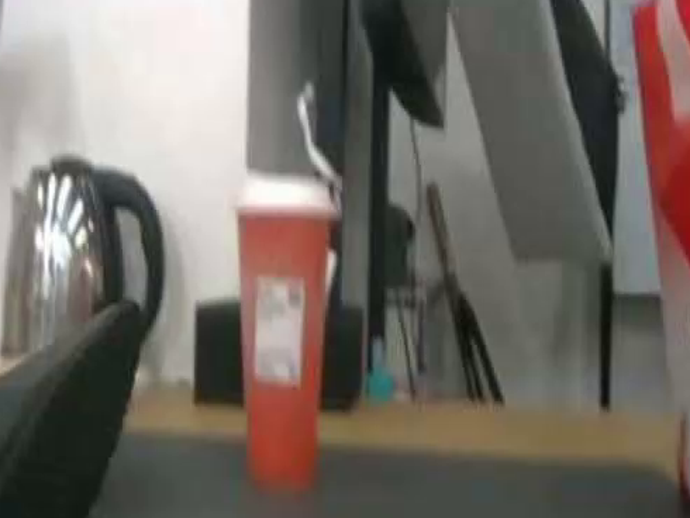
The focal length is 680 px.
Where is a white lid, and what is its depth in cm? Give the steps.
Pixel: (268, 192)
Opposite edges: (244, 191), (331, 198)
Apparent span = √((331 − 244)² + (198 − 191)²) = 87 px
Actual span ≈ 7.2 cm
Depth = focal length × actual span ÷ apparent span = 680 × 7.2 ÷ 87 = 56.3 cm
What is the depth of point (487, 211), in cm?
324.7
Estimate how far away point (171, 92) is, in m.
1.004
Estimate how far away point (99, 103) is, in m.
1.023
